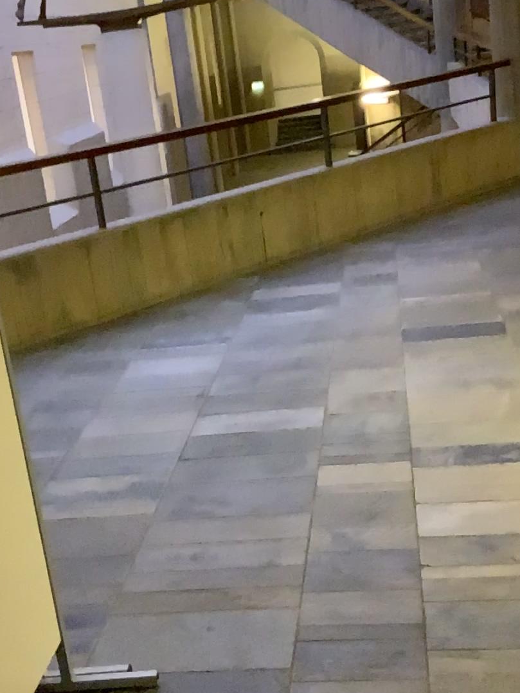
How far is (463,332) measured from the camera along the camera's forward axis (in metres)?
4.50

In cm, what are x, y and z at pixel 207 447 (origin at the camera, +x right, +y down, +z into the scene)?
(-19, 36, 368)

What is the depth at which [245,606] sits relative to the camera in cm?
265

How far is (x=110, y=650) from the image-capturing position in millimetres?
2505

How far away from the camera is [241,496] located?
3.28m

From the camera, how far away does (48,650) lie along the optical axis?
2288mm

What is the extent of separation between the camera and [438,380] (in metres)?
3.98

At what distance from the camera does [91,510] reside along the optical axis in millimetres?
3308

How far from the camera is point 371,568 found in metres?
2.75

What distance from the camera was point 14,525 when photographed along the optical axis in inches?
85.1
